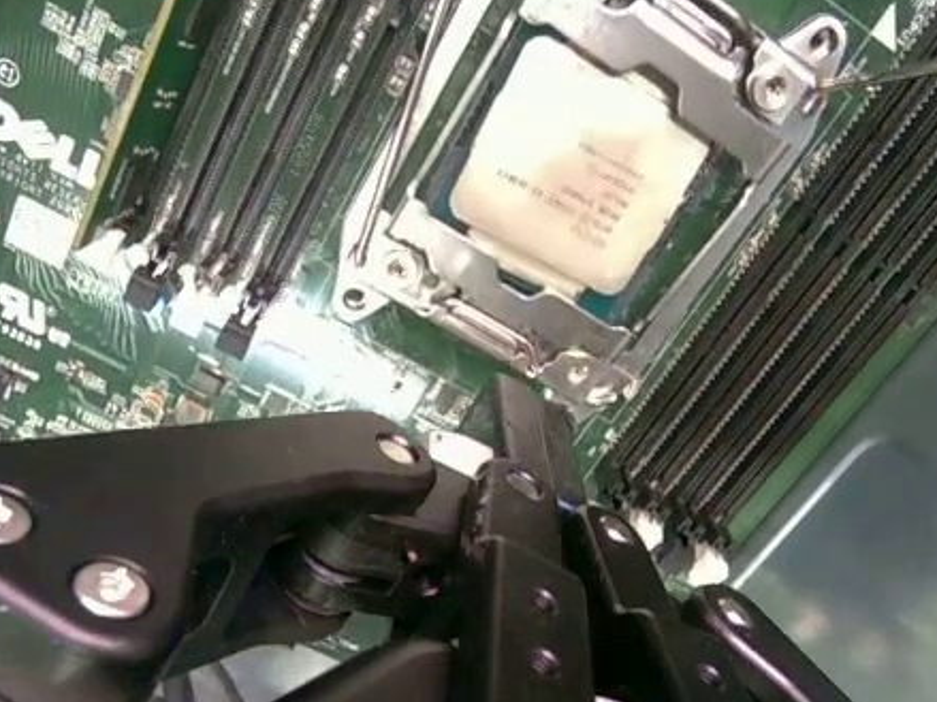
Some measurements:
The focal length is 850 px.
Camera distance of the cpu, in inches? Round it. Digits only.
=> 7
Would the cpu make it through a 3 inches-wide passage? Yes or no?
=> Yes
